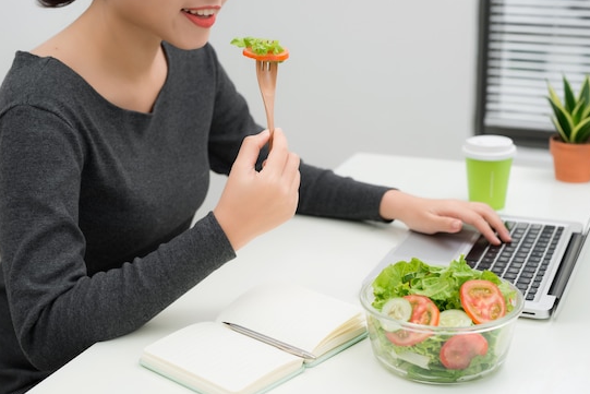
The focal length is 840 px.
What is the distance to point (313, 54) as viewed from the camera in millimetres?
2627

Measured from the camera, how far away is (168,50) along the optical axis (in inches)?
55.9

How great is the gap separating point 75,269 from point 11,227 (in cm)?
9

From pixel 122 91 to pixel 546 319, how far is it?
69cm

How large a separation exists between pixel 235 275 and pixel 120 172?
0.22 metres

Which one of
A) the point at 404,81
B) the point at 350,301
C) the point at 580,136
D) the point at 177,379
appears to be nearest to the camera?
the point at 177,379

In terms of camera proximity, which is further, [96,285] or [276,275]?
[276,275]

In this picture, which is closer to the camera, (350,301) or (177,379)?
(177,379)

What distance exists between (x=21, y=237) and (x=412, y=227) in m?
0.63

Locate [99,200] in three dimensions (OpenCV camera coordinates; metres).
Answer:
(-0.28, 0.00, 1.22)

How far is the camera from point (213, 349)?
3.18ft

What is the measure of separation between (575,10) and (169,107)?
1600 millimetres

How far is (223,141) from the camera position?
1.57 m

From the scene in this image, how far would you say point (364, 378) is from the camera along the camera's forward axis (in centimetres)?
94

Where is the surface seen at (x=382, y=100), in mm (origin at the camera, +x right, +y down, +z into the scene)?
(268, -295, 2592)

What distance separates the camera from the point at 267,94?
1.12 meters

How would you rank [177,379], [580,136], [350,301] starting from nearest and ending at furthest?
[177,379], [350,301], [580,136]

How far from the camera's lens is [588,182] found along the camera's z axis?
63.4 inches

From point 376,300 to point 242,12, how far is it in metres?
1.86

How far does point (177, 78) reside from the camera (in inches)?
55.3

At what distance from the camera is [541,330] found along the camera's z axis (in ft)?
3.42

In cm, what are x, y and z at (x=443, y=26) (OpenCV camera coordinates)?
(43, -50, 246)

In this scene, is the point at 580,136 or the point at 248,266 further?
the point at 580,136
